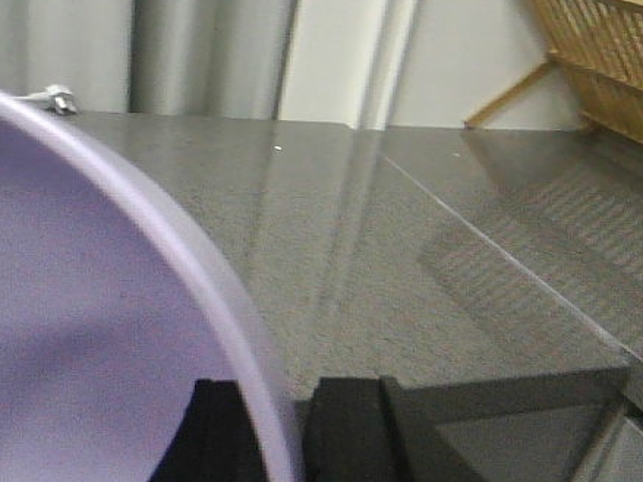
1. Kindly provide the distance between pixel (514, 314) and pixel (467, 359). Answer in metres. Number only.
0.107
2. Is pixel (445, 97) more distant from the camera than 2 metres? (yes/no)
No
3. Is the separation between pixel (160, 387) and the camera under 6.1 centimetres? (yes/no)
No
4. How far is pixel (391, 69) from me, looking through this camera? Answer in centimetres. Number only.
111.2
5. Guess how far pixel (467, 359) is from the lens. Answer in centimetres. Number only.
63.2
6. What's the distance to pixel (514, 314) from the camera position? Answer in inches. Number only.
28.1
